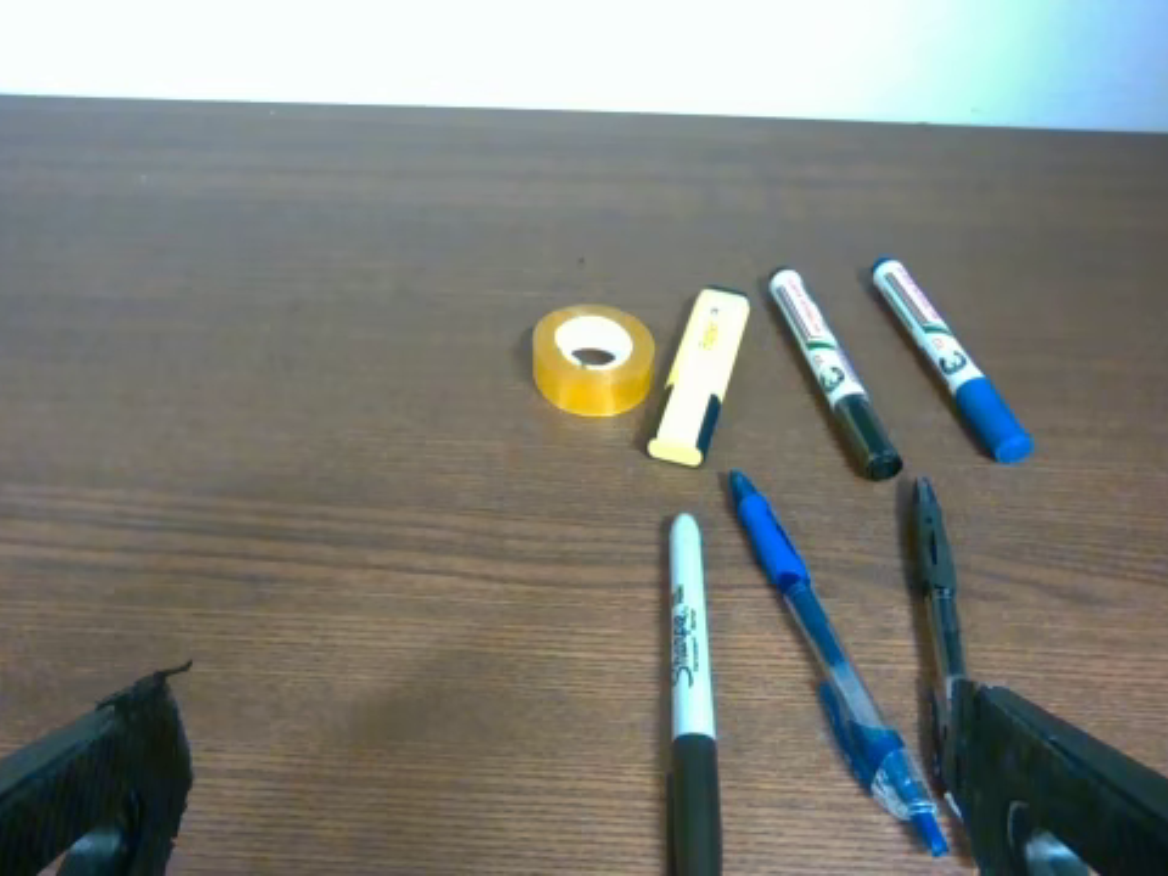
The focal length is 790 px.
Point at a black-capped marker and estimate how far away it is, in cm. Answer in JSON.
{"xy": [835, 371], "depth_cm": 34.2}
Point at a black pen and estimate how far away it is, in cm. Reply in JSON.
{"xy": [930, 575], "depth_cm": 27.4}
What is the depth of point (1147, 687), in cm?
25.3
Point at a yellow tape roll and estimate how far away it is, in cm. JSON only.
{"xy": [592, 363], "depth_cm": 35.9}
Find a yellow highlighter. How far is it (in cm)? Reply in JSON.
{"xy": [697, 373], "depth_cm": 34.1}
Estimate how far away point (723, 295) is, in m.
0.381
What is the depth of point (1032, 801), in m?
0.079
